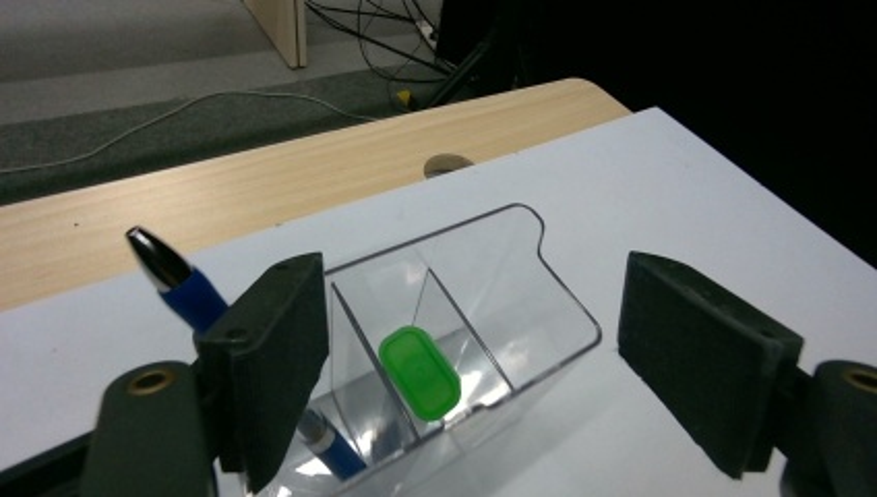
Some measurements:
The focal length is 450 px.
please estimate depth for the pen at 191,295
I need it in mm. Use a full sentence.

Along the camera's viewing axis, the pen at 191,295 is 113 millimetres out.

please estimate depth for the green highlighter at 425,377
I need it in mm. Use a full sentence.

Along the camera's viewing axis, the green highlighter at 425,377 is 116 millimetres out.

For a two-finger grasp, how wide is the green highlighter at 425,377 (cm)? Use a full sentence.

Width-wise, the green highlighter at 425,377 comes in at 1.5 centimetres.

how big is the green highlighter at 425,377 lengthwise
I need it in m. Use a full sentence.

The longest visible dimension of the green highlighter at 425,377 is 0.025 metres.

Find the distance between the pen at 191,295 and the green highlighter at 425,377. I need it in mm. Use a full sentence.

The distance of the pen at 191,295 from the green highlighter at 425,377 is about 63 millimetres.

